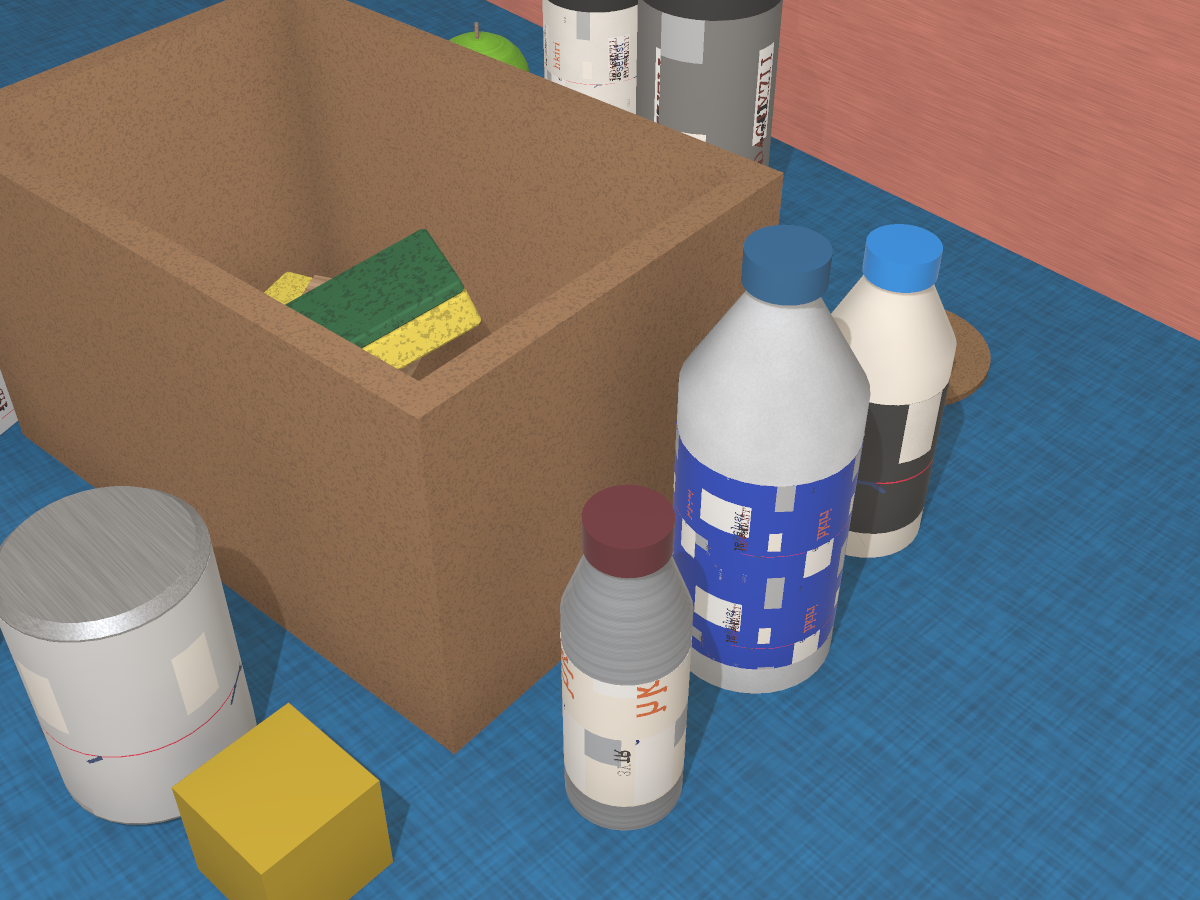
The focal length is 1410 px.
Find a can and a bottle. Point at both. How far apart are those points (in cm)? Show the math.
Can: pixel (123, 646), depth ≈ 46.3 cm
Bottle: pixel (625, 662), depth ≈ 46.3 cm
Offset in the image plane ≈ 16.5 cm
Depth offset = 46.3 − 46.3 = 0.0 cm
Total distance = √(offset in the image plane² + depth offset²) = √(16.5² + 0.0²) = 16.5 cm
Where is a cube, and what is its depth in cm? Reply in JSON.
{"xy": [285, 815], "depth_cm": 47.2}
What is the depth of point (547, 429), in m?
0.502
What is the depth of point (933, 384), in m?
0.575
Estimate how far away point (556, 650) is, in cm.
58.1
